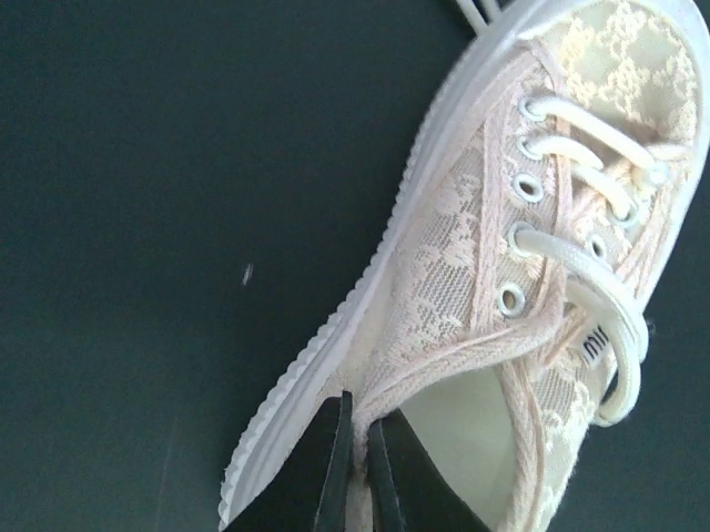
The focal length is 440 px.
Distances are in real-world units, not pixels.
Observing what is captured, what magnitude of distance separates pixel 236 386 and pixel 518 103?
0.397 feet

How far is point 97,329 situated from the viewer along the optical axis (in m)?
0.13

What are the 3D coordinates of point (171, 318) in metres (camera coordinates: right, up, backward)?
(-0.059, -0.016, -0.140)

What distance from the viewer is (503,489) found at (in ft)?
0.33

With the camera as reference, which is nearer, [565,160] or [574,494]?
[565,160]

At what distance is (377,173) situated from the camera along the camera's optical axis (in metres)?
0.16

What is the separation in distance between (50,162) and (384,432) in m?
0.14

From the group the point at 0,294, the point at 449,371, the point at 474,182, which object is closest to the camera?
the point at 449,371

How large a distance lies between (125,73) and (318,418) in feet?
0.45

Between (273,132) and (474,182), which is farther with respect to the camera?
(273,132)

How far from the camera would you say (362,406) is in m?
0.08

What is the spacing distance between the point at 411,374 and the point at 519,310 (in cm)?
3.1

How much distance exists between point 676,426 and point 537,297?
0.14 m

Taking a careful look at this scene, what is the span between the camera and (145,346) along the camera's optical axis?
0.14 m

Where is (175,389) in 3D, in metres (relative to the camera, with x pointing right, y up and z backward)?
(-0.057, -0.038, -0.137)

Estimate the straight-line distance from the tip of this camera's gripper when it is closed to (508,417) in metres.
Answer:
0.04

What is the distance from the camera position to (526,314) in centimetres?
9.7

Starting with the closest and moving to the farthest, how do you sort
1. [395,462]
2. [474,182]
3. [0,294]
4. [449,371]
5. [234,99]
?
[395,462] < [449,371] < [474,182] < [0,294] < [234,99]

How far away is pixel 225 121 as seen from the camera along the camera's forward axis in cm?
15.3

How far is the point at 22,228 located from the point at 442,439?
0.14 metres

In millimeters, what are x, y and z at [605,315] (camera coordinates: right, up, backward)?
(65, -12, -113)

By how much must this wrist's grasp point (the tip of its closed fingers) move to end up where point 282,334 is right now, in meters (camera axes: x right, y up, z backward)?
(-0.026, 0.011, -0.052)

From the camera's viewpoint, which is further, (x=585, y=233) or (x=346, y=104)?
(x=346, y=104)

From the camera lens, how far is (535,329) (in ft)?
0.31

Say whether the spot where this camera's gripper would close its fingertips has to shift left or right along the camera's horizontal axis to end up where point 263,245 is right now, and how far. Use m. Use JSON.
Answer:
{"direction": "left", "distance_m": 0.032}

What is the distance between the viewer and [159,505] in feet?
0.43

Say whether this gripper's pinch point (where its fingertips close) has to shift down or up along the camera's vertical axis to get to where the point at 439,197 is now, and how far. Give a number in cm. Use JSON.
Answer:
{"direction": "up", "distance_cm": 5.0}
